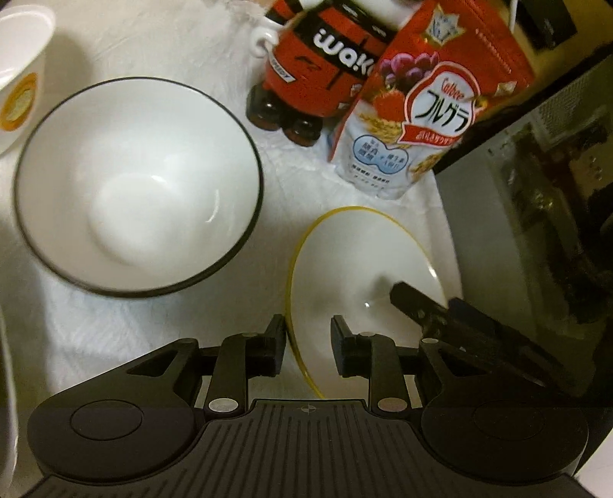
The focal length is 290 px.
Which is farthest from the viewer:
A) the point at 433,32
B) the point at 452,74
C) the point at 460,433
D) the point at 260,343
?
the point at 452,74

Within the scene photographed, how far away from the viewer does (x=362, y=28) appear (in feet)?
0.557

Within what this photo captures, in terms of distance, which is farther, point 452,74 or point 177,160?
point 452,74

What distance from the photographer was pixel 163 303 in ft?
0.540

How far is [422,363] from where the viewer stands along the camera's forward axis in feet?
0.267

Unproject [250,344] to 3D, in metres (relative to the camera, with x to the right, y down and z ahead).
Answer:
(-0.020, 0.033, 0.094)

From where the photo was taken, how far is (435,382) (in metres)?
0.068

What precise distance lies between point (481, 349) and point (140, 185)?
0.827ft

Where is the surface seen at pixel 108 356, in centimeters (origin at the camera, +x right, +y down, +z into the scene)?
(-11.9, 6.5, 13.2)

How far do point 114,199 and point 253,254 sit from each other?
11.4cm

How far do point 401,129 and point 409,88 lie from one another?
4.3 cm

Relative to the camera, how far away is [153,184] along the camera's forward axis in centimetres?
18.7

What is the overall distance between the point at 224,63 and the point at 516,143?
0.362 m

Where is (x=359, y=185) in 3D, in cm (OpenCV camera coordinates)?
(5.5, -6.9, 30.4)

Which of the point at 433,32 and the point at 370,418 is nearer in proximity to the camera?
the point at 370,418

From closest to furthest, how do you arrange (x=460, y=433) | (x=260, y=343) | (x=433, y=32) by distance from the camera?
(x=460, y=433), (x=260, y=343), (x=433, y=32)

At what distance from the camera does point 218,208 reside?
0.174 m

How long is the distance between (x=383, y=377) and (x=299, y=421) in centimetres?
2.8

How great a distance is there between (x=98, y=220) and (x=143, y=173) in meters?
0.050

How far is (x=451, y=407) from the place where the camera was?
0.177 feet

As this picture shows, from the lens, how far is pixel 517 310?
240mm

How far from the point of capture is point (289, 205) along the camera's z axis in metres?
0.252

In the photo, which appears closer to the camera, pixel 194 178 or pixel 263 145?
pixel 194 178
